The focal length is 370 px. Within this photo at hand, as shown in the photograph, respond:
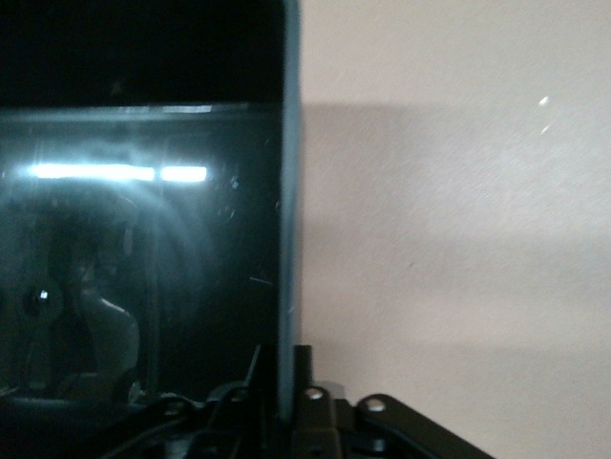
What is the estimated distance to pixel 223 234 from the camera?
8.25 inches

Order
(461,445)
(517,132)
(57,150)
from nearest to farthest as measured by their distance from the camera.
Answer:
(461,445) → (517,132) → (57,150)

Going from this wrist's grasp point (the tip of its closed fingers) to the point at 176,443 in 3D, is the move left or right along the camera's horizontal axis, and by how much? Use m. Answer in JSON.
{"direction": "left", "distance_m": 0.027}

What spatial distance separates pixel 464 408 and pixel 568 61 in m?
0.19

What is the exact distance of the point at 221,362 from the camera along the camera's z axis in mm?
212

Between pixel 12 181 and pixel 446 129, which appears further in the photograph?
pixel 12 181

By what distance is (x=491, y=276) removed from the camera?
19.2cm

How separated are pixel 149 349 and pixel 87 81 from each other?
148 mm

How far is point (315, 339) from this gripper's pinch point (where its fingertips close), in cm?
4.2

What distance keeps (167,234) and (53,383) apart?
117mm

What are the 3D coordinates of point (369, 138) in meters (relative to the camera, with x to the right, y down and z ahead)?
(0.033, -0.049, 0.195)

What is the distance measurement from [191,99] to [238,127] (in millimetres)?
28

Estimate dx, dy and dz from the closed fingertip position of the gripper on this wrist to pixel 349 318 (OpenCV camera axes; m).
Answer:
(0.034, -0.012, 0.037)

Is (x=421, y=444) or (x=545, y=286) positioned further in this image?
(x=545, y=286)

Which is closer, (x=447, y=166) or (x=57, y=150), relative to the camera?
(x=447, y=166)

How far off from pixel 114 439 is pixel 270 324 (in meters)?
0.12

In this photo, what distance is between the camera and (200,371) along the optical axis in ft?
0.70

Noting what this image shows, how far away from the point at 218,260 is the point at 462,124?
15.1 cm

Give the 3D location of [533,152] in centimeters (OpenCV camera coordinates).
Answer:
(11.5, -4.0, 18.7)

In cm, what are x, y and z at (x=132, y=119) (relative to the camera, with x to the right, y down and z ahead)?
(-10.0, -6.4, 20.9)

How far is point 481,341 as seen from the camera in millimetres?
194

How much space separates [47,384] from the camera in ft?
0.73

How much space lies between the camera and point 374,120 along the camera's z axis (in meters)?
0.19

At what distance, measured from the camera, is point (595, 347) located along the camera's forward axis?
0.618ft

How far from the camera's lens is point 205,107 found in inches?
8.03

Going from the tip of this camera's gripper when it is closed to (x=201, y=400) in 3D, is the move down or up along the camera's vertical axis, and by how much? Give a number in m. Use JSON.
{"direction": "down", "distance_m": 0.039}

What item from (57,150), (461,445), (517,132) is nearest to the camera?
(461,445)
